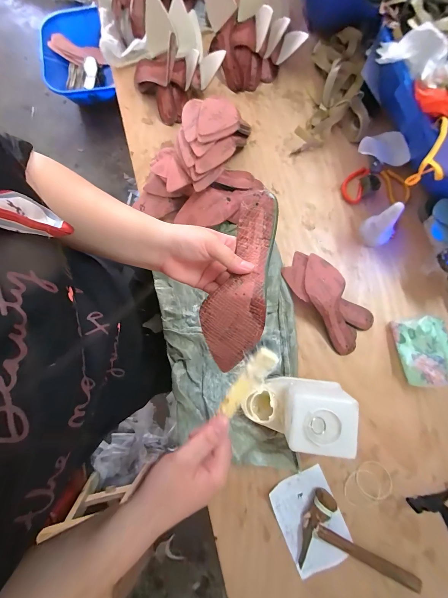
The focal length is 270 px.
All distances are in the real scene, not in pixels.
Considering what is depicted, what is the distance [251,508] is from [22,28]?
2.52m

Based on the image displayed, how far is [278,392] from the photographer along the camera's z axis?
542mm

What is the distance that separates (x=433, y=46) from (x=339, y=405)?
0.66 metres

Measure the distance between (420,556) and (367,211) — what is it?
0.73 meters

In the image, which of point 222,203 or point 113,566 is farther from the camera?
point 113,566

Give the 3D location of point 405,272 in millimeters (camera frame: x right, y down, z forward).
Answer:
(428, -61, 638)

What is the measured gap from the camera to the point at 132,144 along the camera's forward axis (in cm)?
71.0

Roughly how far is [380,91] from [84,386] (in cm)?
86.0

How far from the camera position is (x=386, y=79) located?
0.61 meters

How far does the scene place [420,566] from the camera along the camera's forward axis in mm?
519

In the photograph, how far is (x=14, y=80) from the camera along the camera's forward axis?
4.963 ft

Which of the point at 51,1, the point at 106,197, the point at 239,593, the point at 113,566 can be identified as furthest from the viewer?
the point at 51,1

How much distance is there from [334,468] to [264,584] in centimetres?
24.3

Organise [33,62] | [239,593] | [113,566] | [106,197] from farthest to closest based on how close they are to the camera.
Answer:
1. [33,62]
2. [113,566]
3. [239,593]
4. [106,197]

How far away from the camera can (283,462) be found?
0.54 meters

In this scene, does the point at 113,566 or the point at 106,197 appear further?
the point at 113,566

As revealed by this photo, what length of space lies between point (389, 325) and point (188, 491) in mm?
559

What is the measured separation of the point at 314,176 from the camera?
2.255ft

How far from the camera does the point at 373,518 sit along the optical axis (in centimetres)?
54.1

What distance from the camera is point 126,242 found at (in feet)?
1.06

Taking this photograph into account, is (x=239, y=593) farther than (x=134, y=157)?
No

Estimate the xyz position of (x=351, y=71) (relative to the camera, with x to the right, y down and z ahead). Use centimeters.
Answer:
(31.6, -56.2, 66.9)

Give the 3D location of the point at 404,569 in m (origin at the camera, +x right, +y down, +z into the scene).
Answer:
(0.345, 0.516, 0.516)
